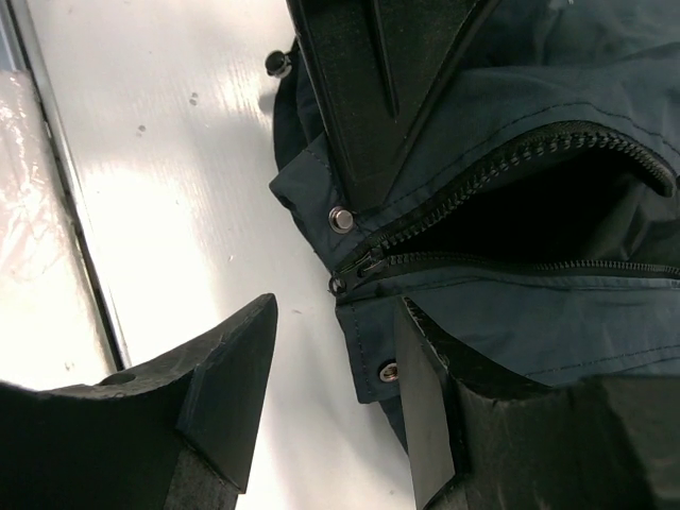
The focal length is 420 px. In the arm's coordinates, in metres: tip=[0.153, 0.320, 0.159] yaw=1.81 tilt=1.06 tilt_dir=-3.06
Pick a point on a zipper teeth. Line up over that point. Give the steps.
Zipper teeth: at (567, 140)
Going straight down, the gripper lands at: (287, 313)
Offset right in the image ~ 0.057 m
Offset up in the image ~ 0.046 m
Image right, in the arm's axes = (cos(yaw), sin(yaw)) = (cos(1.81), sin(1.81)) = (-0.237, 0.972)
Image up, in the arm's axes = (-sin(yaw), cos(yaw)) = (-0.972, -0.237)
Move = offset right * image right + offset up * image up = 0.057 * (-0.237, 0.972) + 0.046 * (-0.972, -0.237) = (-0.058, 0.045) m
New position = tip + move = (0.153, 0.320) + (-0.058, 0.045) = (0.095, 0.365) m
Length of the move = sqrt((-0.058)**2 + 0.045**2) = 0.073 m
Lined up to begin with (within 0.02 m)? 0.073 >= 0.02, so no
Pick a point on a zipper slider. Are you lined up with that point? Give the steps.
Zipper slider: at (345, 281)
Going straight down, the gripper lands at: (287, 313)
Offset right in the image ~ 0.006 m
Offset up in the image ~ 0.010 m
Image right, in the arm's axes = (cos(yaw), sin(yaw)) = (cos(1.81), sin(1.81)) = (-0.237, 0.972)
Image up, in the arm's axes = (-sin(yaw), cos(yaw)) = (-0.972, -0.237)
Move = offset right * image right + offset up * image up = 0.006 * (-0.237, 0.972) + 0.010 * (-0.972, -0.237) = (-0.011, 0.003) m
New position = tip + move = (0.153, 0.320) + (-0.011, 0.003) = (0.142, 0.323) m
Length of the move = sqrt((-0.011)**2 + 0.003**2) = 0.011 m
Lined up (within 0.02 m)? 0.011 < 0.02, so yes
